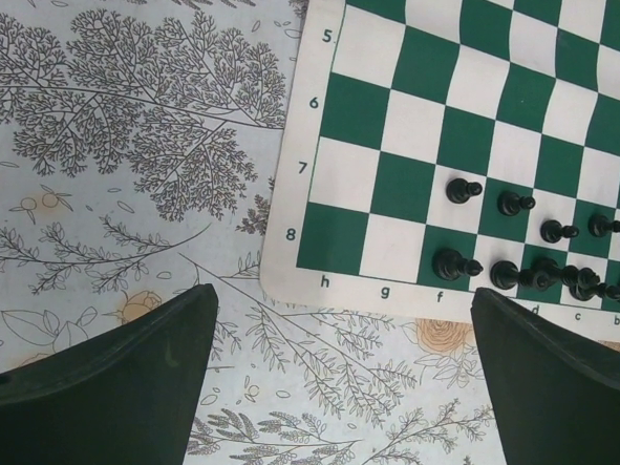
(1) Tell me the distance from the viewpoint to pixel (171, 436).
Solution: It's 4.5 in away.
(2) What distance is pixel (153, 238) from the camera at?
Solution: 9.4 in.
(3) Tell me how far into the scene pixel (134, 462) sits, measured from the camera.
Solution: Looks like 3.8 in.
